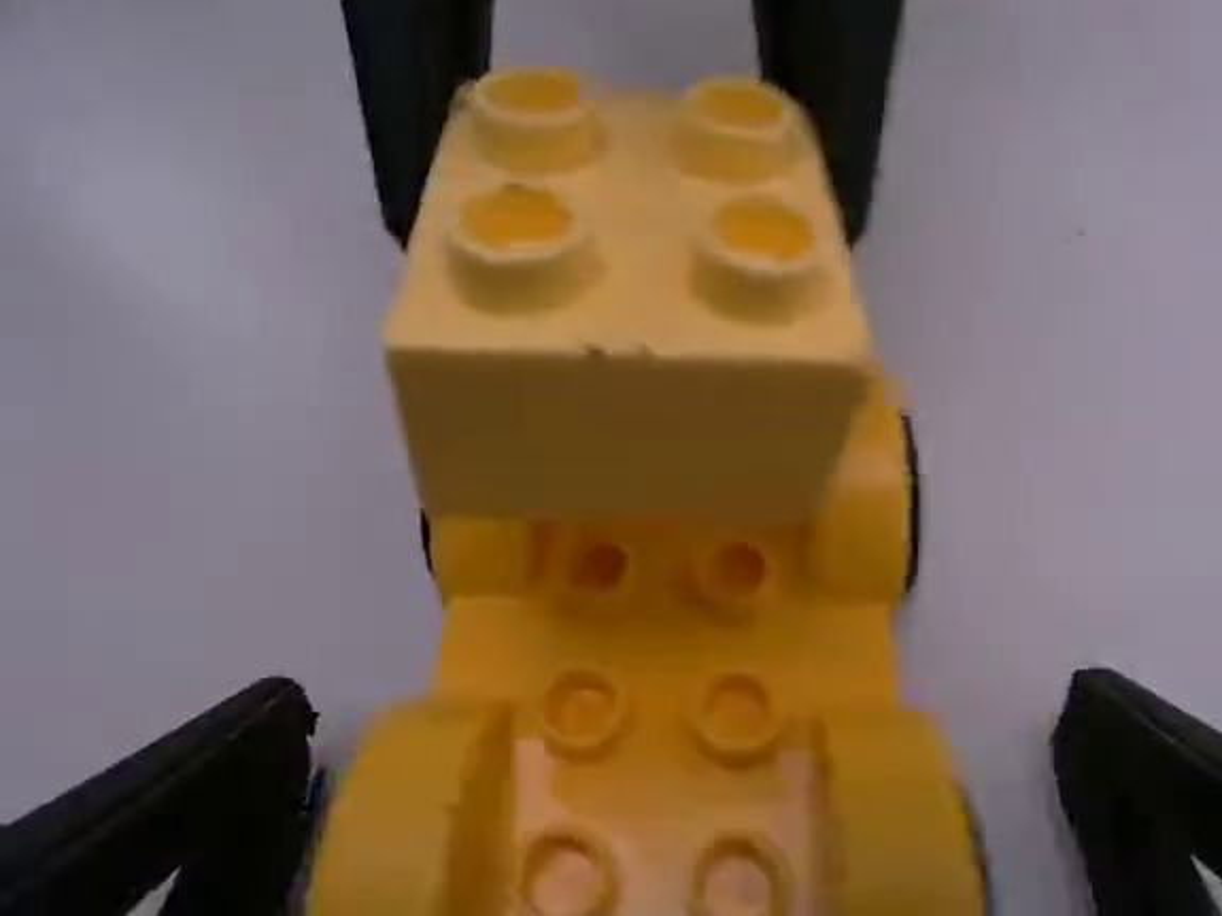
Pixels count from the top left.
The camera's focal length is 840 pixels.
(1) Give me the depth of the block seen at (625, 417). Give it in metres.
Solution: 0.058 metres
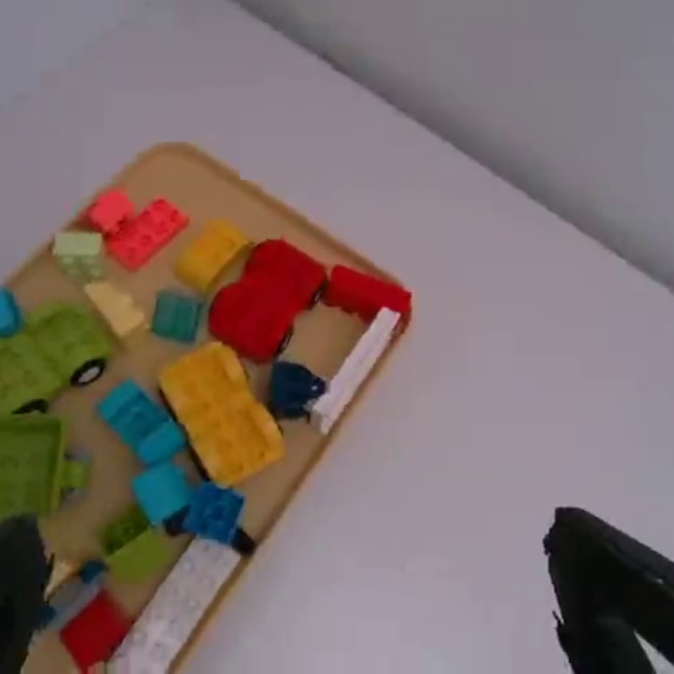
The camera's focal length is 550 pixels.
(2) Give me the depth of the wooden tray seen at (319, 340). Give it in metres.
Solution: 0.432 metres
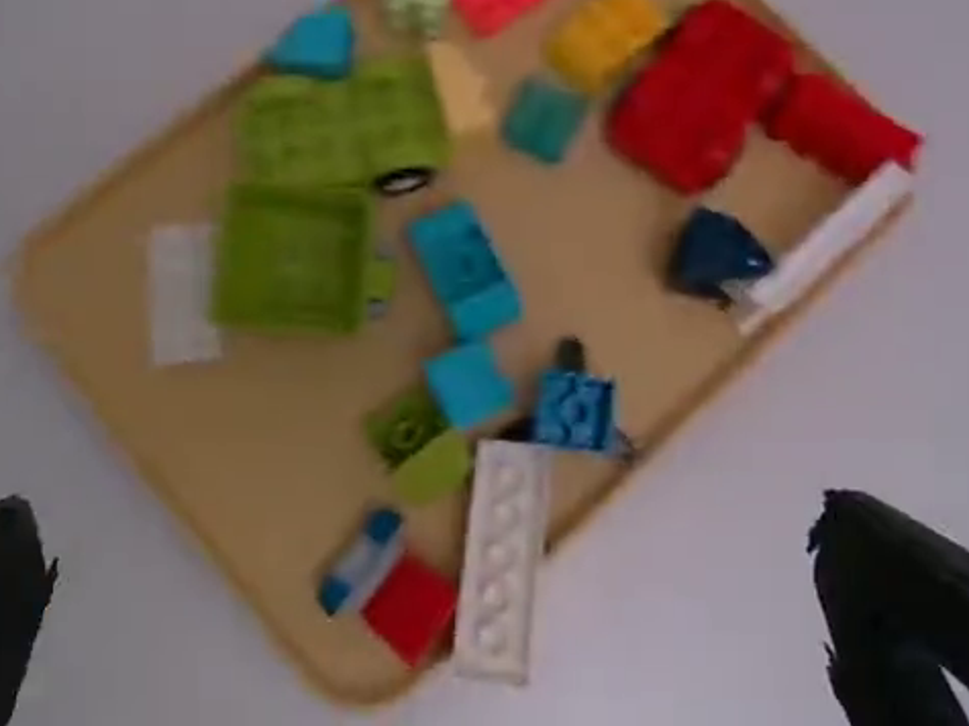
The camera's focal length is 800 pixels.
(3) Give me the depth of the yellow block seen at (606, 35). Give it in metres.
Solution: 0.392 metres
